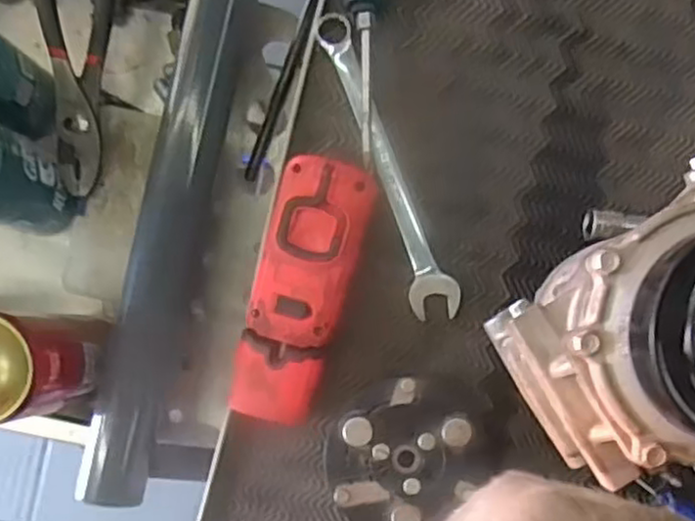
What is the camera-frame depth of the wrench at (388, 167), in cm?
44.9
